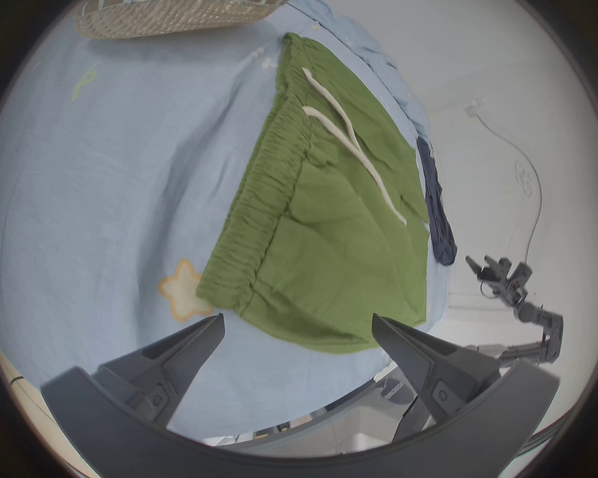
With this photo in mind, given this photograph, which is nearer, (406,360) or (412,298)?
(406,360)

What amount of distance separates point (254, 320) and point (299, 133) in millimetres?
130

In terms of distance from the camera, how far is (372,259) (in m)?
0.14

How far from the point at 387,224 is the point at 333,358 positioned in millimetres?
166

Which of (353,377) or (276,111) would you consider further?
(353,377)

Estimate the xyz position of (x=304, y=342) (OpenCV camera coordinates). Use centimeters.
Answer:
(0.4, 8.1, 11.3)

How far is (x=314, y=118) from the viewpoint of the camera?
0.12m

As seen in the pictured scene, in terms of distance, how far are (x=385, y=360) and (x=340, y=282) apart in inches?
8.86

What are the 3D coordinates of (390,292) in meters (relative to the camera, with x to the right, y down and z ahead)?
(0.098, 0.058, 0.155)

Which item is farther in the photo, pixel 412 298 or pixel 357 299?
pixel 412 298

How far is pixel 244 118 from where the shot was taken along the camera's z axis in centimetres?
11.0

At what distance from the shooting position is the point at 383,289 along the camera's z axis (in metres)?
0.15

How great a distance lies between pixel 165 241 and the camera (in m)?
0.08

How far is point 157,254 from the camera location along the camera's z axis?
0.07 metres

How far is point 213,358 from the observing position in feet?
0.27

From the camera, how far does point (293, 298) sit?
4.12 inches

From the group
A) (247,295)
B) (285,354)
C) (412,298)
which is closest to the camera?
(247,295)

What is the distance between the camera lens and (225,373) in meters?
0.09

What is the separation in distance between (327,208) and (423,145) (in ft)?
2.48

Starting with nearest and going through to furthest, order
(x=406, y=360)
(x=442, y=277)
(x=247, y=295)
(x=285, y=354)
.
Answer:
(x=406, y=360)
(x=247, y=295)
(x=285, y=354)
(x=442, y=277)

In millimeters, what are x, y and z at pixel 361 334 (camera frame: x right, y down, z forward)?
(63, 97, 145)

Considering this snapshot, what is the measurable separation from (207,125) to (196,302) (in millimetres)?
122

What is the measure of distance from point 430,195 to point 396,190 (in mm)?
421
